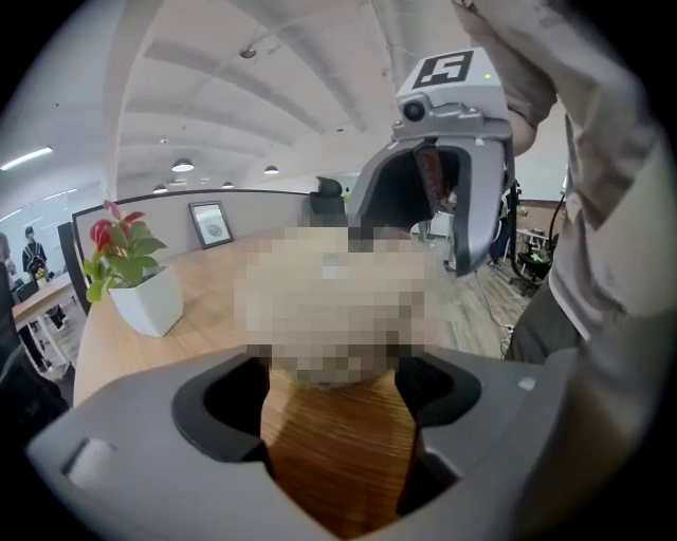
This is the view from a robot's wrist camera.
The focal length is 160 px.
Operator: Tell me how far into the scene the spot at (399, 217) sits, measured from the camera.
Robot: 14.2 centimeters
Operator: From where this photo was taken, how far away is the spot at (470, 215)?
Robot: 6.1 centimeters
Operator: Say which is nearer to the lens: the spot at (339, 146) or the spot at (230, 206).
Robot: the spot at (230, 206)
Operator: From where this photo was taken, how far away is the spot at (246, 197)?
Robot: 75.0 centimeters
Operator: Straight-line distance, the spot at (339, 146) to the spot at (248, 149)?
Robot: 331.9 centimeters
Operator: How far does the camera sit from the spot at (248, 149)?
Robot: 450.0 centimeters
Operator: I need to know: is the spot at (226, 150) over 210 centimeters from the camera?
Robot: yes
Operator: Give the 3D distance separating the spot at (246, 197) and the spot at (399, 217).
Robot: 87.8 centimeters
